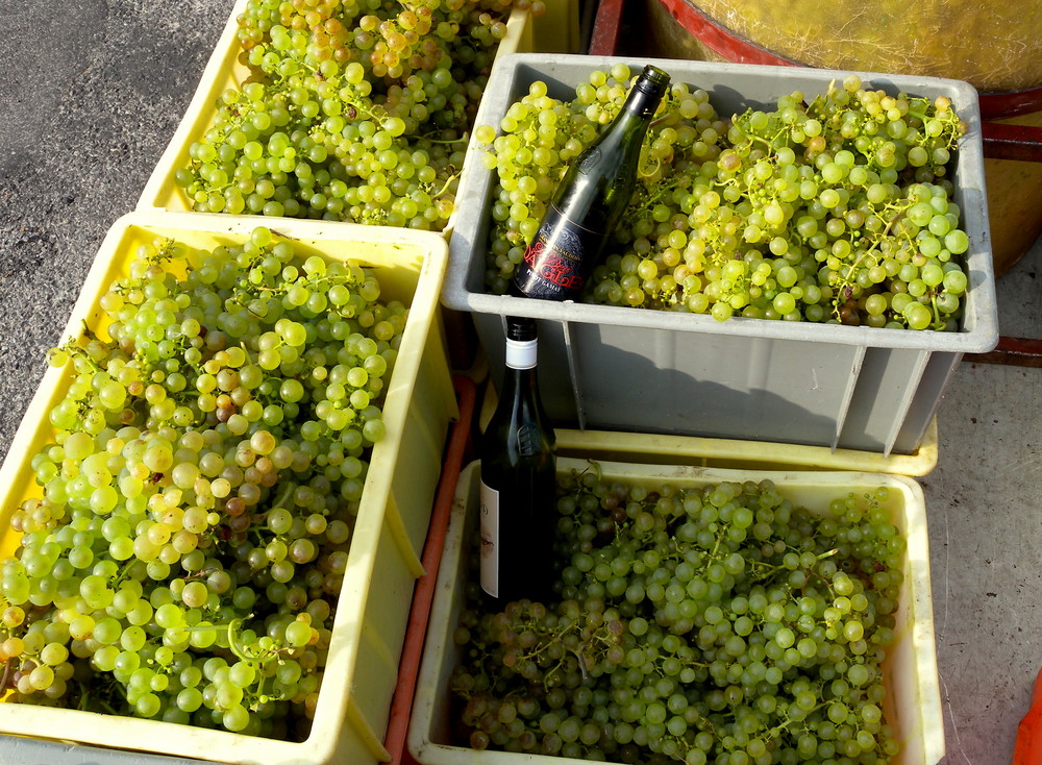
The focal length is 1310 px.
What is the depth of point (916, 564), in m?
1.265
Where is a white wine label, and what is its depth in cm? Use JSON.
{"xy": [490, 540], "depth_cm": 129.6}
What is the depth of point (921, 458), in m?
1.314
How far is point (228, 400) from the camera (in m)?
1.132
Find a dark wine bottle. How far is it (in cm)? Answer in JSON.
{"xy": [518, 479], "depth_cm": 131.9}
